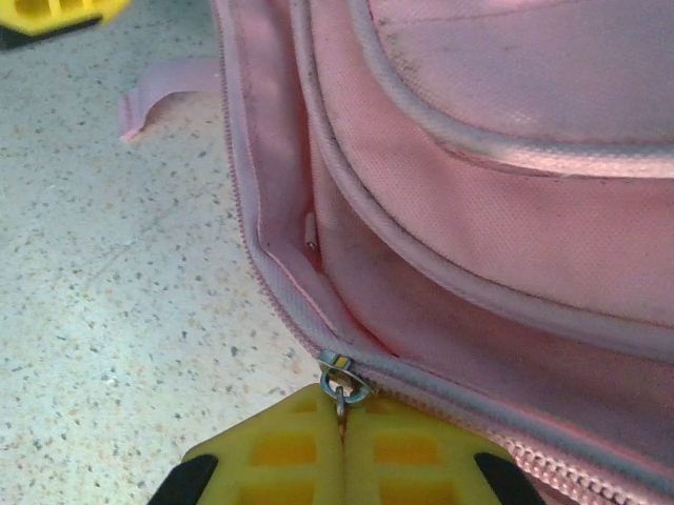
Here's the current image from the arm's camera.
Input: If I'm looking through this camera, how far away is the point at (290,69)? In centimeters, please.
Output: 12.7 cm
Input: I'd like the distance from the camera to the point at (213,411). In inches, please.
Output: 7.0 in
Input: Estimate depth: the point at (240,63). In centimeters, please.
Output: 12.3 cm
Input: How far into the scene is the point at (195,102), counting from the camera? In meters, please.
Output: 0.211 m
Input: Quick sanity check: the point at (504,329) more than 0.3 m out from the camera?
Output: nope
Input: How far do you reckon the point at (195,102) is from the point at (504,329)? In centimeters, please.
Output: 18.4 cm
